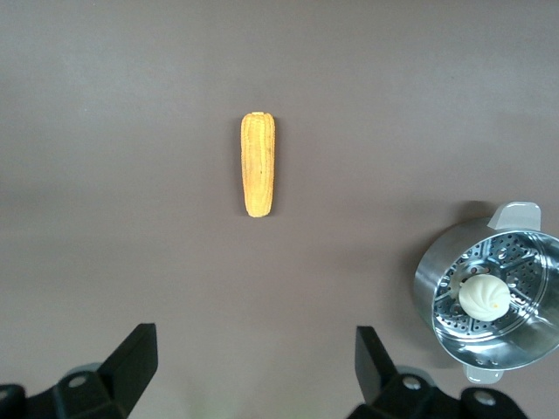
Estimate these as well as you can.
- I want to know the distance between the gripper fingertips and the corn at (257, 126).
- approximately 14.4 inches
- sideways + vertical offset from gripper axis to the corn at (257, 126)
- 0.8 inches left and 5.6 inches up
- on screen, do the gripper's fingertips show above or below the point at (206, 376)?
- above
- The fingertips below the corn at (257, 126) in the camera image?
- yes
